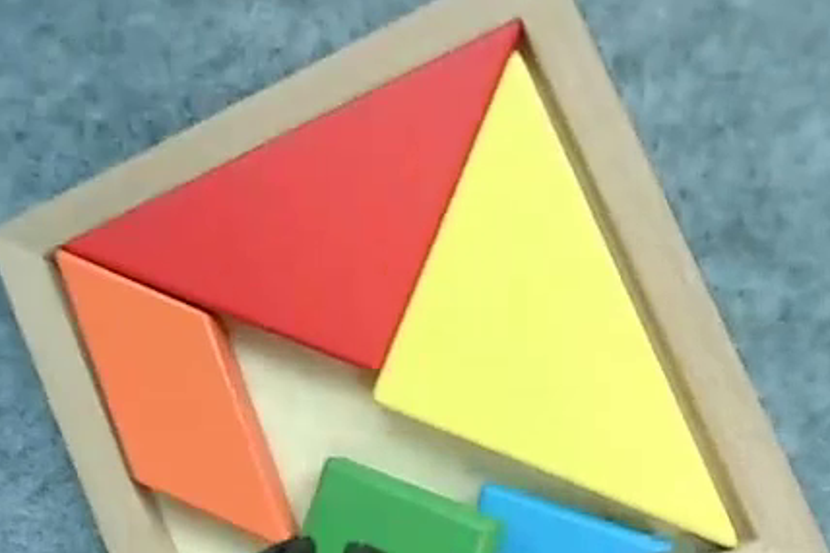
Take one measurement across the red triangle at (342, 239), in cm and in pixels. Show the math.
Real span ≈ 4.4 cm
Edge pixels: (290, 132), (391, 338)
Apparent span = sqrt((391 - 290)^2 + (338 - 132)^2) = 229 px
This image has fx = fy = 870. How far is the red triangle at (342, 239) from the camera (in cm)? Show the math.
Distance = focal length * real span / apparent span = 870 * 4.4 / 229 = 16.7 cm
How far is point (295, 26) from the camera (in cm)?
17.5
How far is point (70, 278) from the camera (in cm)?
17.3
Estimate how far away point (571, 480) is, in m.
0.15
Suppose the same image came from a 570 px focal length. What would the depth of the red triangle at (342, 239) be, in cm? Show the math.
Distance = focal length * real span / apparent span = 570 * 4.4 / 229 = 11.0 cm
